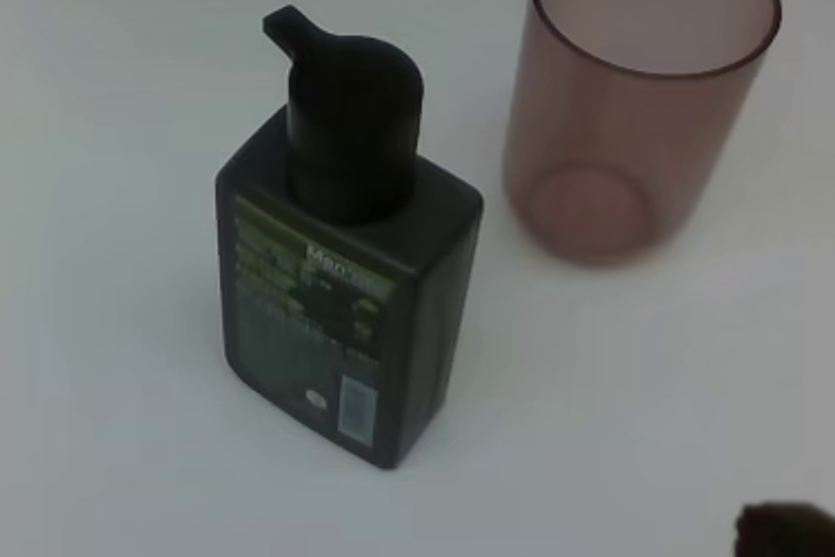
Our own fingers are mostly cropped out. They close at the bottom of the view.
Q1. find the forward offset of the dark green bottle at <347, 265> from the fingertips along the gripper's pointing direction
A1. 0.195 metres

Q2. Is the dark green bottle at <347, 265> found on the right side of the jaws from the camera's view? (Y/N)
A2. Y

